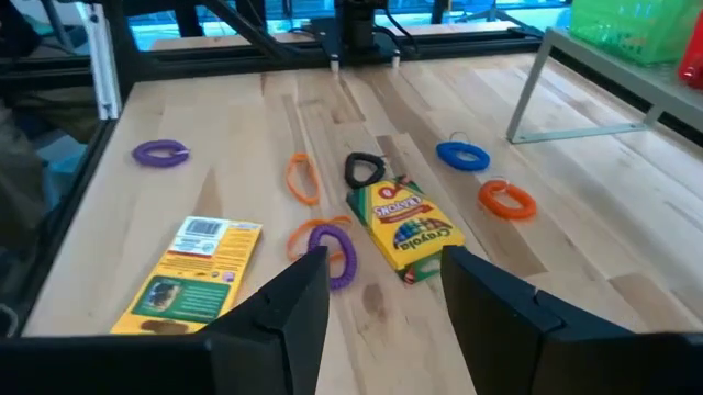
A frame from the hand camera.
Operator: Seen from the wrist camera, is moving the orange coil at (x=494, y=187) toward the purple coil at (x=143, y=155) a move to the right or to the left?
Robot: left
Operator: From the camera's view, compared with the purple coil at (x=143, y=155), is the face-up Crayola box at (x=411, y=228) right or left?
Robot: right
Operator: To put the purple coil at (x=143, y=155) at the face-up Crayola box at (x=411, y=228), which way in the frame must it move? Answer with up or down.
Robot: down
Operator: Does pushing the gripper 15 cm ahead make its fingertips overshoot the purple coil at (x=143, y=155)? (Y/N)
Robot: N.
